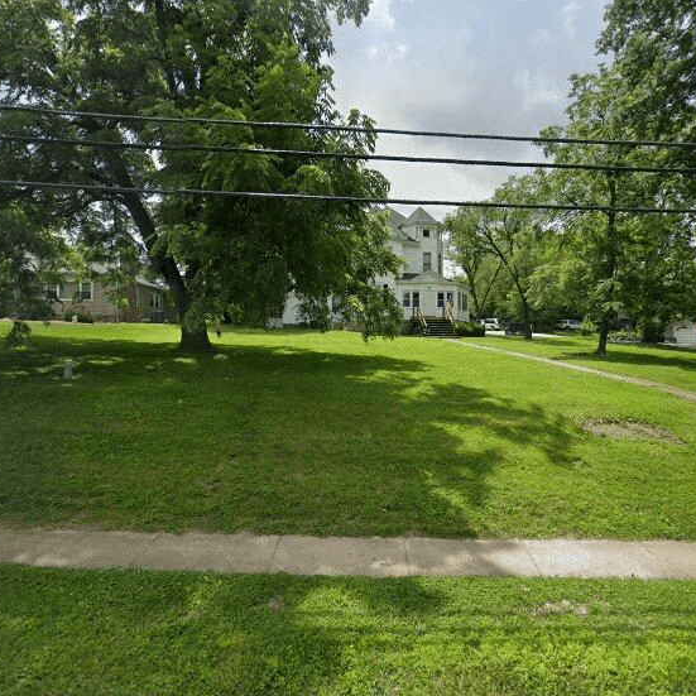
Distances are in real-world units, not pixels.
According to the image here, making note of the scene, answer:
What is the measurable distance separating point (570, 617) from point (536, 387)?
8207 millimetres

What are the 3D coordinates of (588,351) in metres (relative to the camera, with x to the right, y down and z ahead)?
(13.21, 0.20, 22.69)

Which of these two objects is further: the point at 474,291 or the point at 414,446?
the point at 474,291

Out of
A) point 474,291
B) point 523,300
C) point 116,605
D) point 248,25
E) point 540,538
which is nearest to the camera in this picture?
point 116,605

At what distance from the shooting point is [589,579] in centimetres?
388

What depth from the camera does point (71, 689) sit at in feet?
9.06

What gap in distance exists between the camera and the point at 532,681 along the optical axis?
275 centimetres

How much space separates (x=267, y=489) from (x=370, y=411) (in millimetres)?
3129

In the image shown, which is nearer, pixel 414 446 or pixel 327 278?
pixel 414 446

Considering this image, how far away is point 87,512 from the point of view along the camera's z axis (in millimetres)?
5218

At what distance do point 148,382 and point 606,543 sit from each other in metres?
9.01

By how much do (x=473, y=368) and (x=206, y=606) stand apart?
11.8 meters

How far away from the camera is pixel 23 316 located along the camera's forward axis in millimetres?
9775

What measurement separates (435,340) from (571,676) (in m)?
24.3

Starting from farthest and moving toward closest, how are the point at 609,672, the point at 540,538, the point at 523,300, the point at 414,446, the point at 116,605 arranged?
the point at 523,300 → the point at 414,446 → the point at 540,538 → the point at 116,605 → the point at 609,672

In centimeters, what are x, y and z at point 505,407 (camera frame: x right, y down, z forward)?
(338, 126, 889)

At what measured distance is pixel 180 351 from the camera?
1414 centimetres

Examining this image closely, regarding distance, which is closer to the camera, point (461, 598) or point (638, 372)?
point (461, 598)

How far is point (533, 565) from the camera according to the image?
4.14 metres

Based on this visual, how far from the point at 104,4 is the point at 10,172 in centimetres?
611

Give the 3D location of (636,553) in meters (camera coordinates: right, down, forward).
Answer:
(3.04, 2.17, 4.36)

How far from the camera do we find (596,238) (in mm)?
20738

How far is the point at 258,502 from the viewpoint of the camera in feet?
17.6
